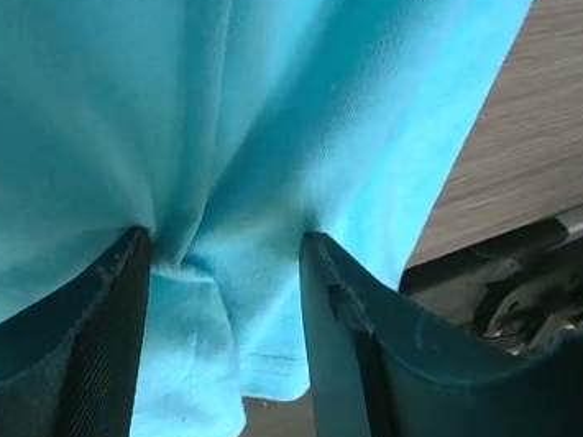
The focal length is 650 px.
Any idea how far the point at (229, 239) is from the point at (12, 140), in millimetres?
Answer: 55 millimetres.
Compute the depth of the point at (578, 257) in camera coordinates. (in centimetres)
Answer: 29.6 centimetres.
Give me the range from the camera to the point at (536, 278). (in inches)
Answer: 11.2 inches.
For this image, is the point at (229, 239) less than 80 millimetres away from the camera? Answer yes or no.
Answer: No.
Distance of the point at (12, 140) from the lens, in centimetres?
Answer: 11.1 centimetres.
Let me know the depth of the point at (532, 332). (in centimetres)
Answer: 32.7 centimetres.
